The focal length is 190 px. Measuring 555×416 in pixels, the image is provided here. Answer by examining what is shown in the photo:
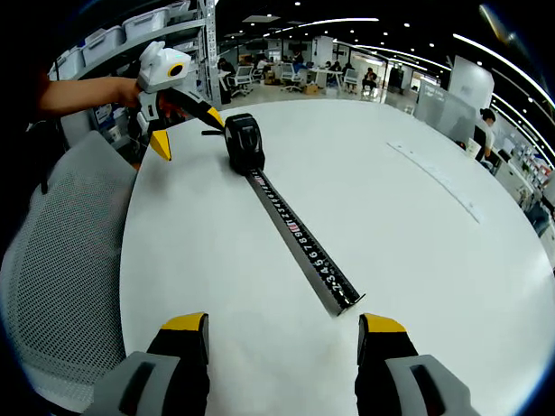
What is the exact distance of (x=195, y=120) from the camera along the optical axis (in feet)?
1.795

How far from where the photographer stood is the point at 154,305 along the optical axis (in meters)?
0.145

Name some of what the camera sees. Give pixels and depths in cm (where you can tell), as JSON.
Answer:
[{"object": "case", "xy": [245, 141], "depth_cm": 26.5}, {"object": "grey mesh chair", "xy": [60, 263]}]

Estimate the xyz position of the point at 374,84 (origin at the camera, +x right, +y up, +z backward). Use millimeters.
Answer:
(2577, 3464, -3952)

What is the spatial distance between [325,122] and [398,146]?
0.206 m

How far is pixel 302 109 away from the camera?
1.868 feet

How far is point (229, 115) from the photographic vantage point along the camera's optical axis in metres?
0.549

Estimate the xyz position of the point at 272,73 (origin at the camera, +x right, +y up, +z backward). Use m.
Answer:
(-0.178, 3.665, -4.261)

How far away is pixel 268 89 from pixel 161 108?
5019mm

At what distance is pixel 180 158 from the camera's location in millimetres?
354

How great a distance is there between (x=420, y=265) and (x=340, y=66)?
5.640 metres

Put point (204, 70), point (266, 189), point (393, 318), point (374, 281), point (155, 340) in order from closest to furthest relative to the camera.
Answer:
1. point (155, 340)
2. point (393, 318)
3. point (374, 281)
4. point (266, 189)
5. point (204, 70)

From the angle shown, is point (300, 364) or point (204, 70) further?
point (204, 70)

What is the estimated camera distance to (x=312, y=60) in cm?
400.9

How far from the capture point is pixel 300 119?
48.6cm

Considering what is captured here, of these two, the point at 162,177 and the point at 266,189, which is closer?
the point at 266,189

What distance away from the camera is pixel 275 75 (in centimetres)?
425.8

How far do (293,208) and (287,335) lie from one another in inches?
5.80
